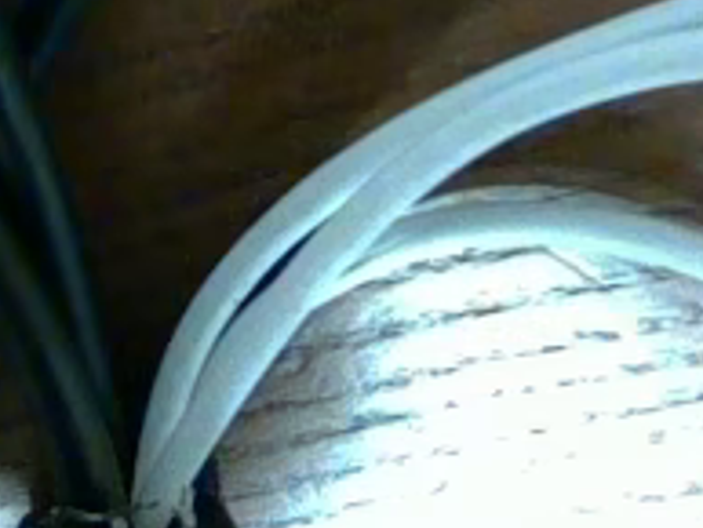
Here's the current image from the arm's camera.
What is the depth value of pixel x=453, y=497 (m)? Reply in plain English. Pixel x=453, y=497 sits 0.095 metres from the camera.
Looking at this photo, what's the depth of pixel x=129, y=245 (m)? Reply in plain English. From the viewpoint of this photo, pixel x=129, y=245 is 0.083 metres away.
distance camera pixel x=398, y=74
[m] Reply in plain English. Pixel x=398, y=74 is at a depth of 0.079 metres.
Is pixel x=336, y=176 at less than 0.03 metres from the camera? nope
